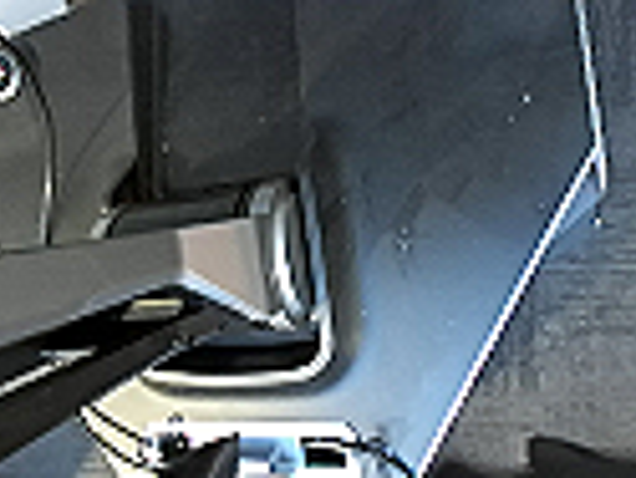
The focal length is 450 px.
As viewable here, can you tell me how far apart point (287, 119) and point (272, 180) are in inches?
4.20

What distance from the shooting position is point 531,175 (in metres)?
0.36

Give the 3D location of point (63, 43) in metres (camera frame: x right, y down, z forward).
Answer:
(-0.293, -0.226, 0.506)

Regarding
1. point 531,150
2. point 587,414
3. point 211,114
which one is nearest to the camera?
point 531,150

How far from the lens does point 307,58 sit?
42.2cm

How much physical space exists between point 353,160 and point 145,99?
254mm

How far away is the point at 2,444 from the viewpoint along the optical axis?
155 millimetres

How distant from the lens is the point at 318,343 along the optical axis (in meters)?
0.43

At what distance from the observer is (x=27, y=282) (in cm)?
16.6

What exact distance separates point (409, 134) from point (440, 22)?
0.10 metres

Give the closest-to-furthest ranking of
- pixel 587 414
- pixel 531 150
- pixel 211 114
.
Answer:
1. pixel 531 150
2. pixel 211 114
3. pixel 587 414

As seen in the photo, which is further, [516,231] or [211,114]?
[211,114]

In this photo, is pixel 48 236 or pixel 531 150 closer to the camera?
pixel 531 150

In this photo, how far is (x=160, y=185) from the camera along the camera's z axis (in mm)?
489

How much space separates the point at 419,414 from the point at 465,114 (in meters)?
0.26

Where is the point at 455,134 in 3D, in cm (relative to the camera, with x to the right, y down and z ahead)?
(11.7, -8.9, 38.1)

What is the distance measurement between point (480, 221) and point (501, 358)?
0.38 metres

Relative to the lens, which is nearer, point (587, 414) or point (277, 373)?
point (277, 373)

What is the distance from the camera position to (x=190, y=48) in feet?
1.65

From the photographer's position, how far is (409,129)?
1.287 ft

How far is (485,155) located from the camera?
37.4 centimetres

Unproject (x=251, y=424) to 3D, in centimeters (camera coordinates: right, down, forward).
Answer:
(-6.4, 18.2, 43.1)

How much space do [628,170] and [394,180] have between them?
0.40 meters
